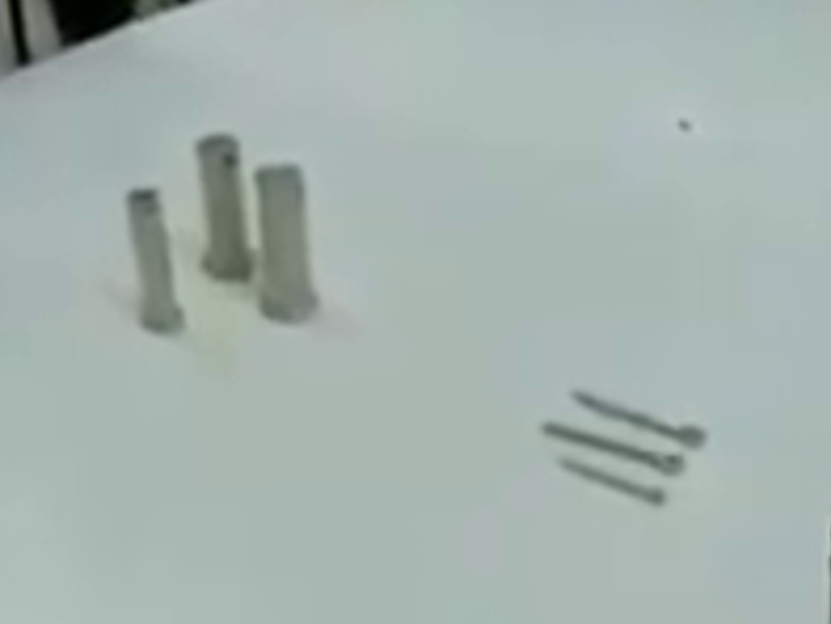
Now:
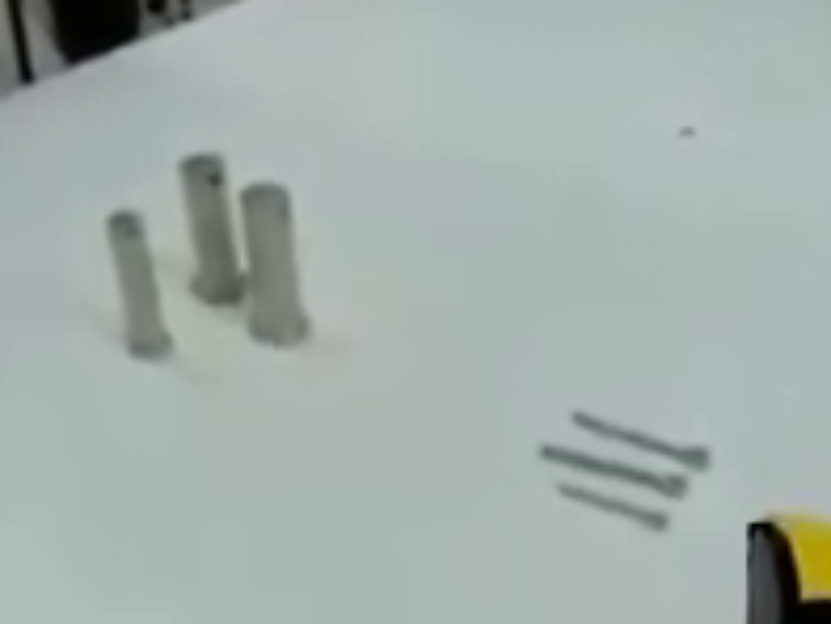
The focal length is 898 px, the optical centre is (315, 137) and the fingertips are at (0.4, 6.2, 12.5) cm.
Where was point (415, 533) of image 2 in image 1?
[423, 506]
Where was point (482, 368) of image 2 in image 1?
[485, 348]
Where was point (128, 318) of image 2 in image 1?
[144, 293]
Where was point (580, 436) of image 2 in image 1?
[581, 414]
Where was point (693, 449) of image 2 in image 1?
[689, 428]
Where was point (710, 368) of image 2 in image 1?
[708, 357]
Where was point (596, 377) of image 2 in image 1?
[597, 359]
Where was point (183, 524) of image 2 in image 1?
[195, 496]
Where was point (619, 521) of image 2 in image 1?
[618, 497]
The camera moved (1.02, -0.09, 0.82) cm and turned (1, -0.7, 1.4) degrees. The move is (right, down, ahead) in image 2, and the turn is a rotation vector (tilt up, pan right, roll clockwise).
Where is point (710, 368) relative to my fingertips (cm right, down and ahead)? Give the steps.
Same point in image 1: (708, 357)
Lens distortion: large, but it mostly cancels out here
Without the rotation = (708, 357) rotated by (-1, 0.7, -1.4) degrees = (728, 365)
Shift in x = 728 − 710 = 18 px
Pixels from centre = 728 − 315 = 413 px
Depth = (focal length × move right − pixels from centre × move ahead) / shift = (898 × 1.02 − 413 × 0.82) / 18 = (915.96 − 338.66) / 18 = 577.3 / 18 = 32.1 cm
Right of the camera ≈ 15.6 cm
Down from the camera ≈ 9.1 cm
Offset = (right, down, depth) − fingertips = (15.6, 9.1, 32.1) − (0.4, 6.2, 12.5) = (15.2, 2.9, 19.6) cm
Would closing now pinch that exact spot? no
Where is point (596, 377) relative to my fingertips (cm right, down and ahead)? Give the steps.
Same point in image 1: (597, 359)
Lens distortion: large, but it mostly cancels out here
Without the rotation = (597, 359) rotated by (-1, 0.7, -1.4) degrees = (616, 369)
Shift in x = 616 − 596 = 20 px
Pixels from centre = 616 − 315 = 301 px
Depth = (focal length × move right − pixels from centre × move ahead) / shift = (898 × 1.02 − 301 × 0.82) / 20 = (915.96 − 246.82) / 20 = 669.14 / 20 = 33.5 cm
Right of the camera ≈ 11.2 cm
Down from the camera ≈ 9.5 cm
Offset = (right, down, depth) − fingertips = (11.2, 9.5, 33.5) − (0.4, 6.2, 12.5) = (10.8, 3.3, 21.0) cm
Would closing now pinch that exact spot? no
